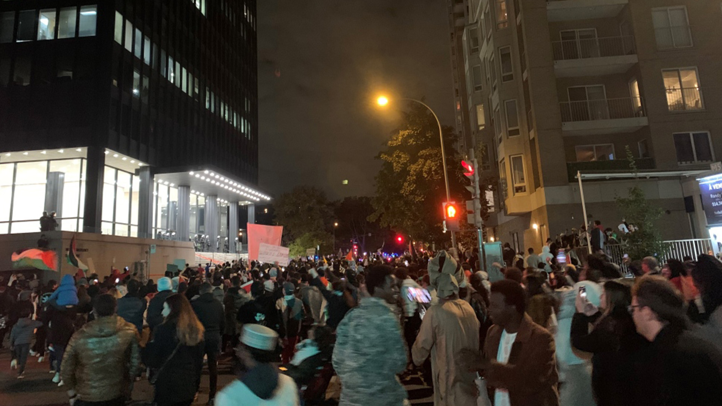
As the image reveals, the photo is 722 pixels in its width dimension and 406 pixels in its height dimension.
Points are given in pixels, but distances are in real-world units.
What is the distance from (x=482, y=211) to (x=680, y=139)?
33.5ft

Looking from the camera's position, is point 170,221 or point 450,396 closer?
point 450,396

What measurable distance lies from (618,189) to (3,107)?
123 feet

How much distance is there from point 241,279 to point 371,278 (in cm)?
1091

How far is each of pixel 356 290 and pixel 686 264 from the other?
5.55 meters

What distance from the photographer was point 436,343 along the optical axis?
421 centimetres

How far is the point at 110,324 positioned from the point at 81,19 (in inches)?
1316

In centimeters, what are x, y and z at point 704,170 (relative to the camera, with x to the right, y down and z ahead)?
(1565, -147, 1972)

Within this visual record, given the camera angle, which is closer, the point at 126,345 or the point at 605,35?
the point at 126,345

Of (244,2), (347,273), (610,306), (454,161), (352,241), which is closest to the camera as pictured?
(610,306)

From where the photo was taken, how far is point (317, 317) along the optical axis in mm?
9273

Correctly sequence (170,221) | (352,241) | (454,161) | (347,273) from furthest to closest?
(352,241) > (170,221) > (454,161) > (347,273)

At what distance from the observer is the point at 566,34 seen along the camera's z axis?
77.3 feet

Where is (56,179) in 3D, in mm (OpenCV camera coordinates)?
(-20641, -1566, 29281)

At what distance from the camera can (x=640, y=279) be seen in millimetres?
2738

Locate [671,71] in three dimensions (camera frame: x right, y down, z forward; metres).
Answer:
(15.61, -6.60, 21.72)

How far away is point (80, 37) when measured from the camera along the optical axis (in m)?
29.5

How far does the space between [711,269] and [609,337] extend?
5.64 feet

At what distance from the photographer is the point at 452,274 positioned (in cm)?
485

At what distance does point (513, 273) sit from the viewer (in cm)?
629

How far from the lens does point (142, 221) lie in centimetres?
3216

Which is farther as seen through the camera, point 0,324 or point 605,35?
point 605,35

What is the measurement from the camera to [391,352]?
11.1ft
